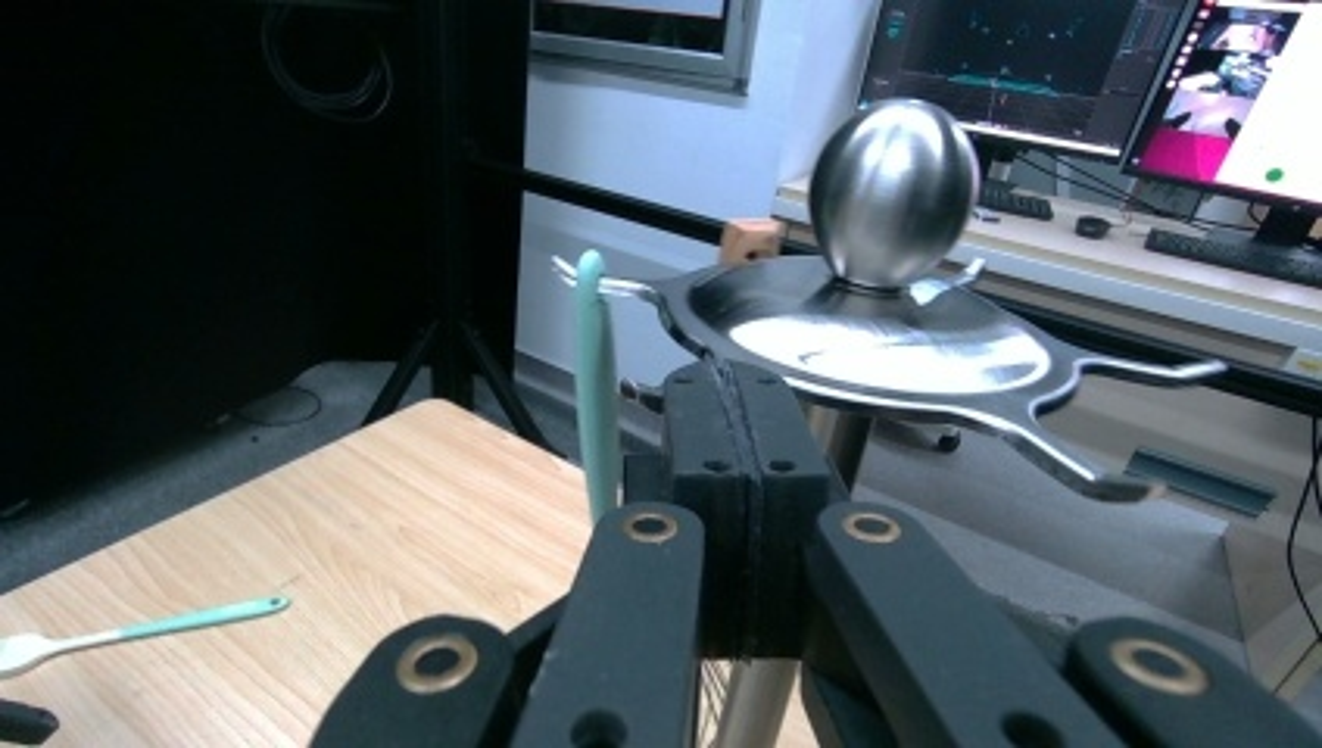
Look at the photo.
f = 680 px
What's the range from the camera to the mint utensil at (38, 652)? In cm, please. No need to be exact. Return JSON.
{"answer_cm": 47}

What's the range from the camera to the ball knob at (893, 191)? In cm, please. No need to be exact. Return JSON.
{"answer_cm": 12}

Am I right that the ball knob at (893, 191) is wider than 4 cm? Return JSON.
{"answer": false}

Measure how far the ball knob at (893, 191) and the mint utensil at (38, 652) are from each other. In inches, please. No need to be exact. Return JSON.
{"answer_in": 25}

